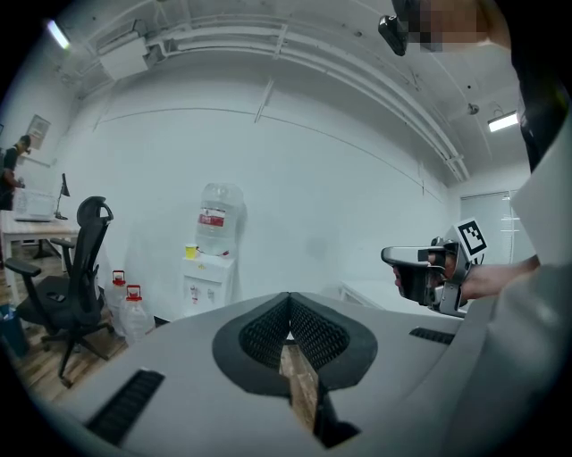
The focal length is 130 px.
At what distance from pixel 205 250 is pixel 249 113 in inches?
49.95

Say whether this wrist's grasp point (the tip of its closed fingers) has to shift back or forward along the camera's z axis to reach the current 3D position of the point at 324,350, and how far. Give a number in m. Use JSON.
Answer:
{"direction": "back", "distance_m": 0.051}

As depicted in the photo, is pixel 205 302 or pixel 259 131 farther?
pixel 259 131

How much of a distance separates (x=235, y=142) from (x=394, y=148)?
6.592 feet

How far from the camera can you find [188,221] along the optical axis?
3.072 ft

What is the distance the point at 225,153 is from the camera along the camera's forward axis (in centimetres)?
99.7

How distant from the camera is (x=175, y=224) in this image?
914 mm

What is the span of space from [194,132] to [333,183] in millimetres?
1381

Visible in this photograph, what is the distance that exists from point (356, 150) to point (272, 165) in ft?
3.123

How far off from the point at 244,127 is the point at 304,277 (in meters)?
1.449

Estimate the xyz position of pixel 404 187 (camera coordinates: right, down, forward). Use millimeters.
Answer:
(1562, -523, 1408)

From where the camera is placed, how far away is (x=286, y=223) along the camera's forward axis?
3.583 feet

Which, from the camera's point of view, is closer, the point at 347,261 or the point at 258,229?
the point at 258,229

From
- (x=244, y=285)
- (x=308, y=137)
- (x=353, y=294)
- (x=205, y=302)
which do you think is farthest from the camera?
(x=308, y=137)

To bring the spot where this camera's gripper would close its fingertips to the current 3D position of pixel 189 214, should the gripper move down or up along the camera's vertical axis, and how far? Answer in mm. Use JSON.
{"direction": "up", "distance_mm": 154}

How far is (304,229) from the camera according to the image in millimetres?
1121

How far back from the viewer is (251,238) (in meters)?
1.038

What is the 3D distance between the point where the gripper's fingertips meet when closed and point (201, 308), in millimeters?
945

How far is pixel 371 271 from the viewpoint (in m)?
1.270

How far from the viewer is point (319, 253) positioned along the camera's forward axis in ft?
3.764

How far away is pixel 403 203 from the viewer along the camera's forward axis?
4.573ft

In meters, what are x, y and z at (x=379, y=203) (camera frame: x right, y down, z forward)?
(1.021, -0.257, 1.297)

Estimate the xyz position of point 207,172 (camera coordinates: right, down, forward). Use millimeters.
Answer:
(-643, -449, 968)

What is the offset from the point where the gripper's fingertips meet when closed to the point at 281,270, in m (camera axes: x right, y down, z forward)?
(-0.044, 0.309, 0.972)

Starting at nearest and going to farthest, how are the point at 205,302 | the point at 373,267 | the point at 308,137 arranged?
the point at 205,302
the point at 308,137
the point at 373,267

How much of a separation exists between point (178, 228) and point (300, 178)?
1103mm

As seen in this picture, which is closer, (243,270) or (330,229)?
(243,270)
